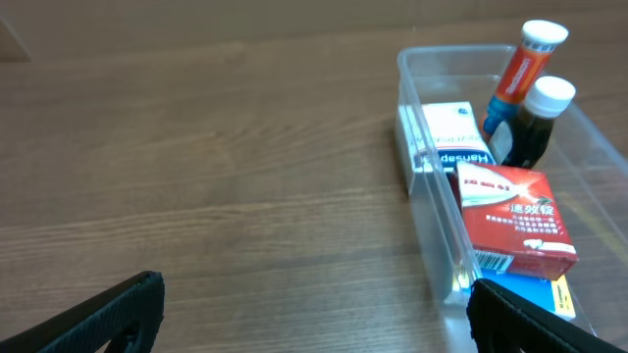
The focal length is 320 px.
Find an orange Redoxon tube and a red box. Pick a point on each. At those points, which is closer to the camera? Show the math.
Orange Redoxon tube: pixel (544, 33), depth: about 26.3 cm
Red box: pixel (522, 243), depth: about 22.1 cm
Comparison: 22.1 < 26.3
Answer: red box
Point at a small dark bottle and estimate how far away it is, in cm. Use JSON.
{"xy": [517, 143], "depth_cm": 28.0}
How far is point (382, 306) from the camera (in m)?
0.26
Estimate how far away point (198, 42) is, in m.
0.57
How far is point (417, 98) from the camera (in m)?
0.29
